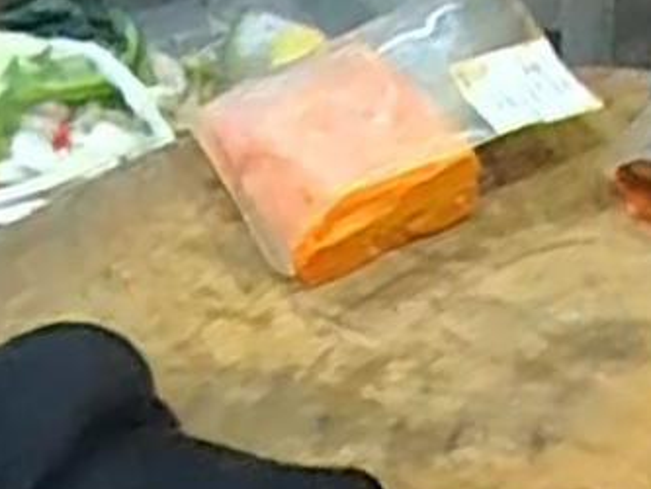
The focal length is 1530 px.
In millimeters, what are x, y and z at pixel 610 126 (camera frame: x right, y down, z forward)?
(99, -41, 532)

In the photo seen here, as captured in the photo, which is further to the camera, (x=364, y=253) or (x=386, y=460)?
(x=364, y=253)

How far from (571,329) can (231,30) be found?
0.362 metres

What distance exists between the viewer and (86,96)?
28.62 inches

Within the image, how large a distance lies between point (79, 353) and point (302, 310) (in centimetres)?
27.9

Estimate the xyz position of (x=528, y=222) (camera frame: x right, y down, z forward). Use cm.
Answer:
(6.9, -0.8, 51.7)

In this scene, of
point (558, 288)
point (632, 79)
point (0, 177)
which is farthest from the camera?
point (0, 177)

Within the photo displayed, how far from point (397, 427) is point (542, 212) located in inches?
4.11

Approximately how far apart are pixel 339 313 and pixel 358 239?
2.5cm

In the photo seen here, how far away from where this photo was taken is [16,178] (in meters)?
0.707

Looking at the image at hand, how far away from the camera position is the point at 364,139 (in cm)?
50.7

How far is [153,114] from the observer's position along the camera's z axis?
73.0cm

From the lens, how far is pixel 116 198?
555mm

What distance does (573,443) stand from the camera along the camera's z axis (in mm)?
441

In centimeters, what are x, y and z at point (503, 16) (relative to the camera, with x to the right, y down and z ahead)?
(6.3, -8.0, 54.2)

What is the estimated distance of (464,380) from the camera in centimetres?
46.8

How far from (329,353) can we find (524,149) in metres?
0.101

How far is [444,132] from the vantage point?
508mm

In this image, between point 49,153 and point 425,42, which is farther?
point 49,153

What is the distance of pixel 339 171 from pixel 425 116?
0.119 feet

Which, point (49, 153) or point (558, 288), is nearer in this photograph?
point (558, 288)

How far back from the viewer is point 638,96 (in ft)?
1.791

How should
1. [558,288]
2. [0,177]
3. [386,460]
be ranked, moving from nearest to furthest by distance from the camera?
1. [386,460]
2. [558,288]
3. [0,177]
